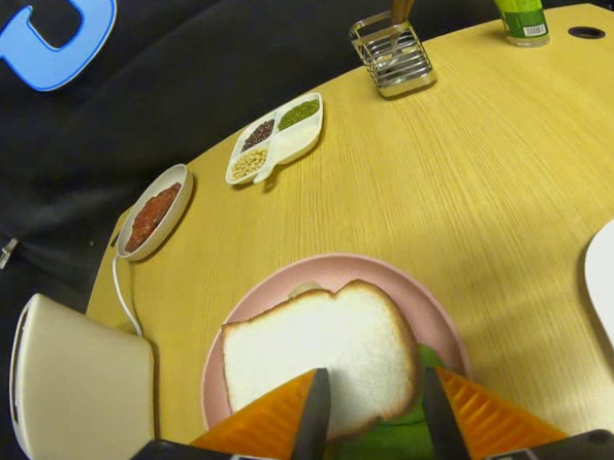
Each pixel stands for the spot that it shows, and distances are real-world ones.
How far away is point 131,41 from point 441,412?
2.397 ft

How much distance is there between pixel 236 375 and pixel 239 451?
15.1 cm

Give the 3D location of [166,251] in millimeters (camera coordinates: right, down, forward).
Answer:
(-227, 36, 511)

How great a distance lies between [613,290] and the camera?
12.8 cm

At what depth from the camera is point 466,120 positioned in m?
0.294

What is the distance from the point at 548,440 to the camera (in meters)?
0.061

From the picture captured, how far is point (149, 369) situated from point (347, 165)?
33.9 cm

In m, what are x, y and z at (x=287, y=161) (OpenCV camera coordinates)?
(-0.027, -0.099, 0.424)

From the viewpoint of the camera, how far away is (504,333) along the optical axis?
16.2cm

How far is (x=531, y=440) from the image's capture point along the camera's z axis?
0.211ft

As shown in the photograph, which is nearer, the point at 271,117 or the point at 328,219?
the point at 328,219

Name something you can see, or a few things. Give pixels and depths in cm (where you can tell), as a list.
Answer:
- bread slice [316, 349]: 19.6 cm
- toaster [83, 392]
- pink plate [255, 307]: 26.1 cm

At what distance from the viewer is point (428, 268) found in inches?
8.71

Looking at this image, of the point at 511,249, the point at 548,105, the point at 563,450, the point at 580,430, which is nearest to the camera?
the point at 563,450

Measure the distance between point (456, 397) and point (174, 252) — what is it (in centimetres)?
46.1

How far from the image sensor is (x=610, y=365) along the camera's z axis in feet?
0.358

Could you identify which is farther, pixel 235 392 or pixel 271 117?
pixel 271 117

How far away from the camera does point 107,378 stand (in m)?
0.265
